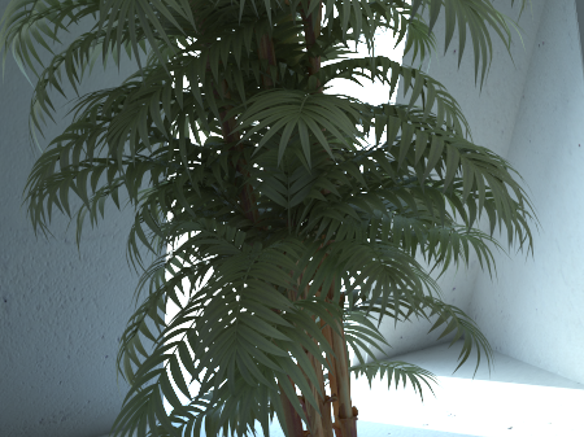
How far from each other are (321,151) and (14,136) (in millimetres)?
1285

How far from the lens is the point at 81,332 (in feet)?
11.4

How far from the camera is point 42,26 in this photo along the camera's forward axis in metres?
2.09

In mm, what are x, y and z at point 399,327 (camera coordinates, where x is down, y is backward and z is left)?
(377, -4024, -373)

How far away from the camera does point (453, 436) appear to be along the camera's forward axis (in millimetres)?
3216

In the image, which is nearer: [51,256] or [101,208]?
[101,208]

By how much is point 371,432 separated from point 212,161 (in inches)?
67.1

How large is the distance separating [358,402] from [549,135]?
1.04 meters

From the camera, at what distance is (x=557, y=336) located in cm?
355

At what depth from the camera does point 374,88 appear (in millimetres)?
3422

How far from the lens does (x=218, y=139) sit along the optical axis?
2091mm

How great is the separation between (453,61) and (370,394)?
113cm

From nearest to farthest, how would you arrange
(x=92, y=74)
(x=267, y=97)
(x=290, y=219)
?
(x=267, y=97) → (x=290, y=219) → (x=92, y=74)

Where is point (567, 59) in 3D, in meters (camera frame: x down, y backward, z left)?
(-0.45, -3.18, -0.78)

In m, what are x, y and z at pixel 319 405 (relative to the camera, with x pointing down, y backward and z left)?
(0.32, -2.00, -0.05)

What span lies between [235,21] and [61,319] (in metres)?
1.76

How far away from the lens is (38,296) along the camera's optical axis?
3315mm

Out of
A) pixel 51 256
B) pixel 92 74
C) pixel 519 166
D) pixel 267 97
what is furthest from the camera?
pixel 519 166

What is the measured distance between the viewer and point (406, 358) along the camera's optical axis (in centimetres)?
407

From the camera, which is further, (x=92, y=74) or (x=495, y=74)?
(x=495, y=74)

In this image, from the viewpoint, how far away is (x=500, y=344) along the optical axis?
3.93m

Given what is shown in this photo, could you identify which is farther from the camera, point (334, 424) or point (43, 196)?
point (334, 424)

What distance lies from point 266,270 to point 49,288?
5.85ft
